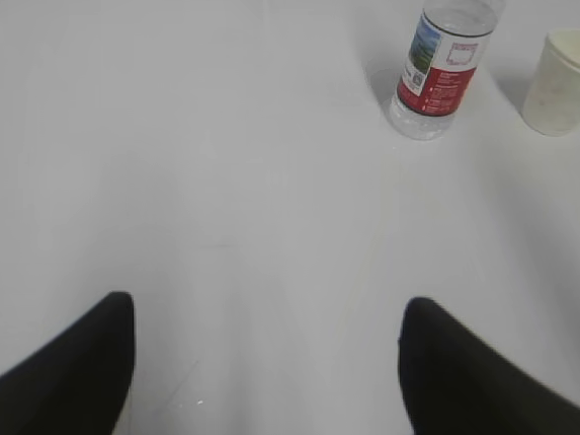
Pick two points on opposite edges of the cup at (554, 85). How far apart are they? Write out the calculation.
True size ~ 10.1 cm
Opposite edges: (554, 30), (554, 136)
Size in pixels = 136 - 30 = 106 px
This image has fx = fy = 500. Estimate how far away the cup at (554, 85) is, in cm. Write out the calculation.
Depth = focal length * true size / size in pixels = 500 * 10.1 / 106 = 47.6 cm
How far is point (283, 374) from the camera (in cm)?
33.3
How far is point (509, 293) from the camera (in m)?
0.38
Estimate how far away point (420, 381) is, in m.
0.11
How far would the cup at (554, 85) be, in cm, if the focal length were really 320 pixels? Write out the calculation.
Depth = focal length * true size / size in pixels = 320 * 10.1 / 106 = 30.5 cm
